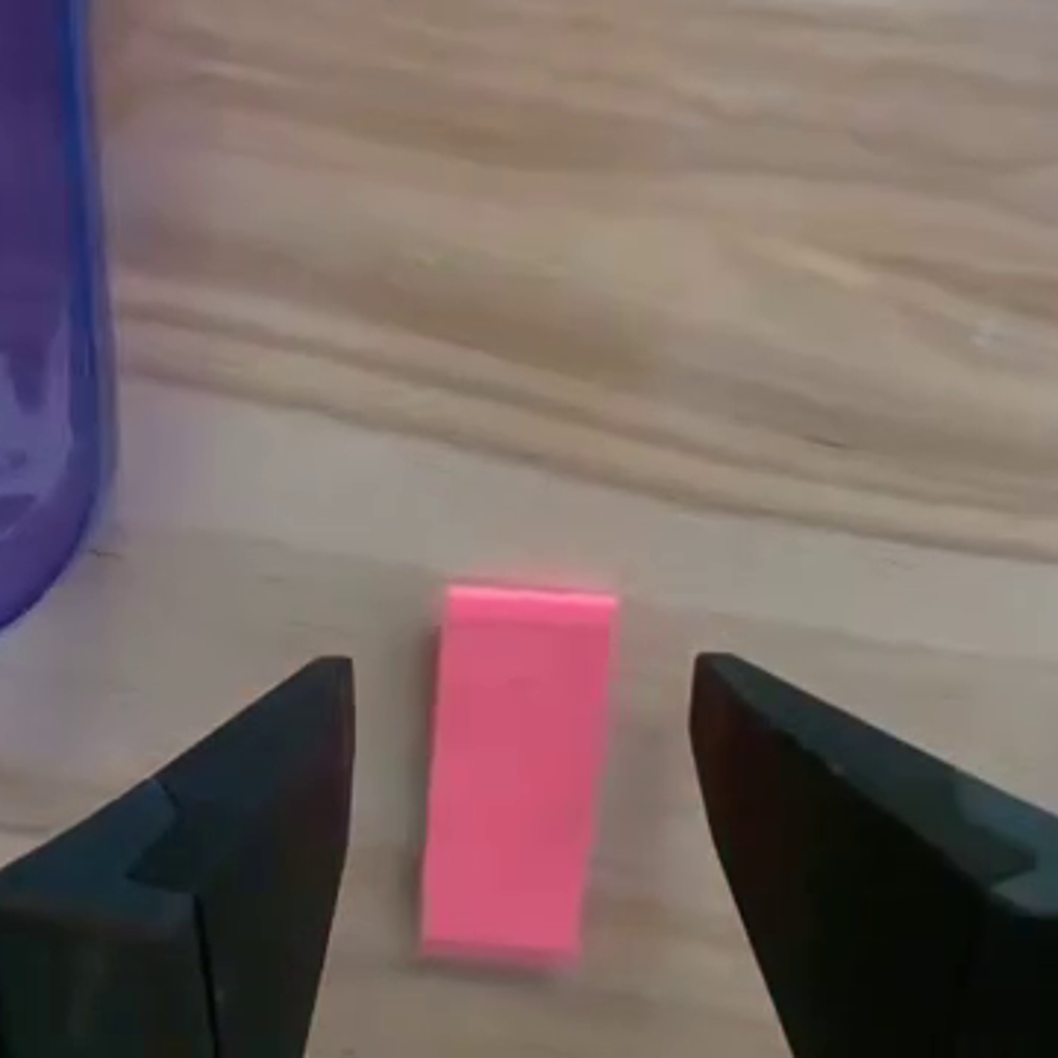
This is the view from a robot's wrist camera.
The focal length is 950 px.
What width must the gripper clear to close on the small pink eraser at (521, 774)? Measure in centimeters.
approximately 2.0cm

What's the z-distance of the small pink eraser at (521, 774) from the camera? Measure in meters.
approximately 0.115m

